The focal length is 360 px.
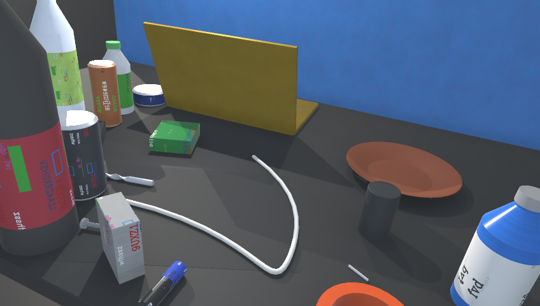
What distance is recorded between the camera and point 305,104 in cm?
98.7

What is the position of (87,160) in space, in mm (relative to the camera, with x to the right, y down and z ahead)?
(-261, 11, 512)

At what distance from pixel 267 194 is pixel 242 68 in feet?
0.946

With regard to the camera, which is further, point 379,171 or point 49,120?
point 379,171

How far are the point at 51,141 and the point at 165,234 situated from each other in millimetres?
183

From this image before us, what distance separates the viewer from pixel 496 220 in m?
0.376

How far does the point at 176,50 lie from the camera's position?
0.775m

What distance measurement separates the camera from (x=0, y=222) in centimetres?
41.2

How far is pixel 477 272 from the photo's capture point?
0.392m

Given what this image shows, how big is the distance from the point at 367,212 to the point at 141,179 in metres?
0.360

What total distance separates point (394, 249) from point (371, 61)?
0.590 metres

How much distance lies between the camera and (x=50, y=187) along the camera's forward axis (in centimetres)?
41.4

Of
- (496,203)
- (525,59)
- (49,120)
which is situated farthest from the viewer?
(525,59)

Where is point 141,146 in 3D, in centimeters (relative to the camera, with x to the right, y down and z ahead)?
(-25.4, -1.2, 70.6)

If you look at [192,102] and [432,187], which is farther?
[192,102]

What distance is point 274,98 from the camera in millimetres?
764

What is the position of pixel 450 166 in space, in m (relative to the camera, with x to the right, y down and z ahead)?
(0.352, 0.027, 0.697)

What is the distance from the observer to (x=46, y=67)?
1.251 feet

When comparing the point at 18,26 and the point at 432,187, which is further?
the point at 432,187

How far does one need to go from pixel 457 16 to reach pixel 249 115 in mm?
535

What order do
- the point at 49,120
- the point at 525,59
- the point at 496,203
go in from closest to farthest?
the point at 49,120, the point at 496,203, the point at 525,59

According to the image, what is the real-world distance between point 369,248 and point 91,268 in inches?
14.13

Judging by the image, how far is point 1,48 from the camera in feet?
1.104
